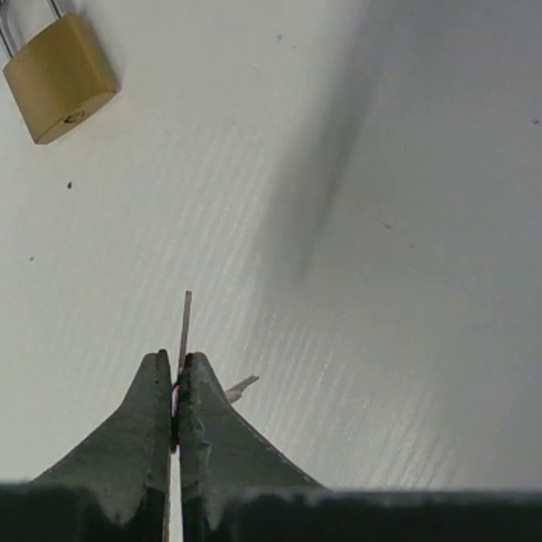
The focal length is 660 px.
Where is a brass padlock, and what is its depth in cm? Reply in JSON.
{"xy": [60, 75], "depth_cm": 22.5}
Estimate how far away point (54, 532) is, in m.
0.033
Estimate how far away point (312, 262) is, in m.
0.212
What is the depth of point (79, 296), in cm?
25.6
